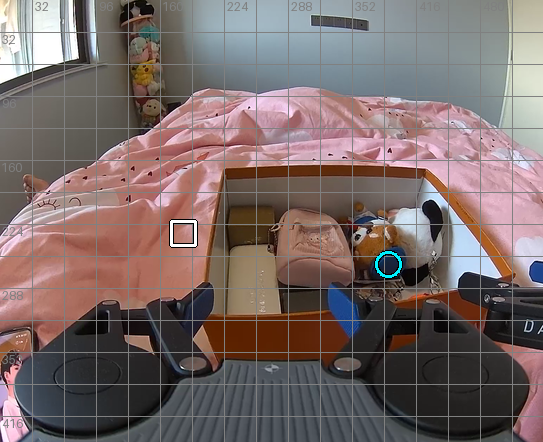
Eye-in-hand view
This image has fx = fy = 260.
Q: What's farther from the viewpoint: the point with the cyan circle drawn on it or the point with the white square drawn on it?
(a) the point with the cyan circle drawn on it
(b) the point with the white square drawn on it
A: (b) the point with the white square drawn on it
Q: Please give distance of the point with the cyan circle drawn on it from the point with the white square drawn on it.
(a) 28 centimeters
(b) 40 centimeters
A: (a) 28 centimeters
